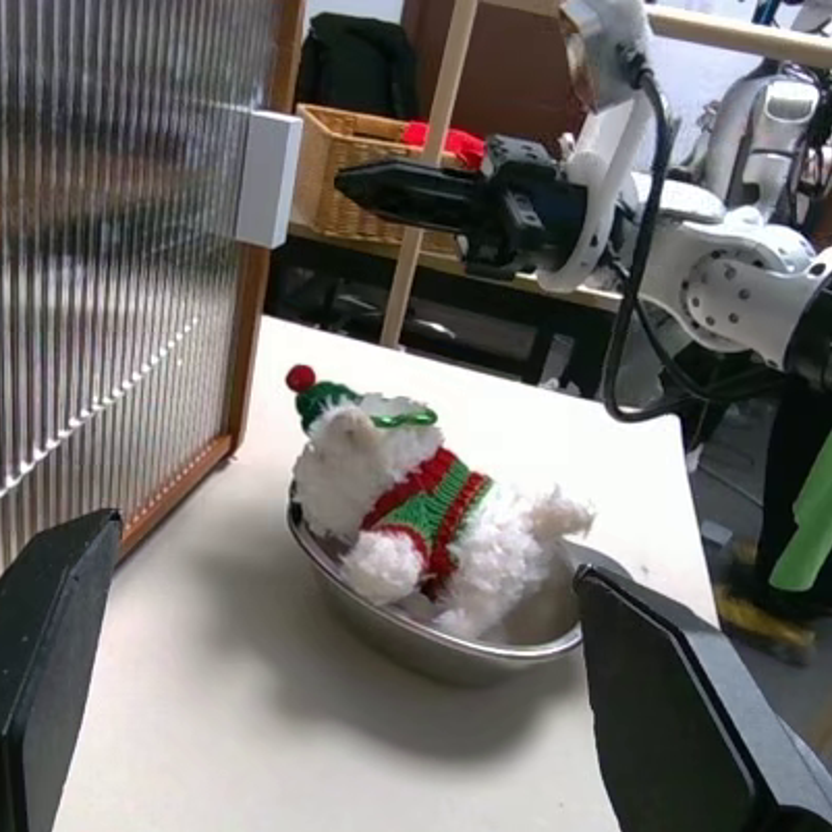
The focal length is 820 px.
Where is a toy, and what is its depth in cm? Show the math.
Location: (422, 523)
Opposite edges: (306, 447), (535, 589)
Apparent span = sqrt((535 - 306)^2 + (589 - 447)^2) = 269 px
Physical span ≈ 12.6 cm
Depth = focal length * physical span / apparent span = 820 * 12.6 / 269 = 38.4 cm
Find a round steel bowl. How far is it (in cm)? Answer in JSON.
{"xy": [447, 658], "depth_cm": 34.5}
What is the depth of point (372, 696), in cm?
35.4
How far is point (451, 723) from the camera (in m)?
0.347
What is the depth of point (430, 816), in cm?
30.6
